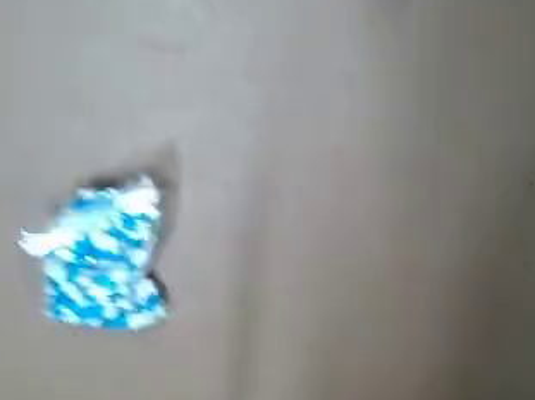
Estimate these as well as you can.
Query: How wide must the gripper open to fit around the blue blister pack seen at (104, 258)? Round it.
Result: 9cm
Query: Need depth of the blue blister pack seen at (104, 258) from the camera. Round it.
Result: 45cm
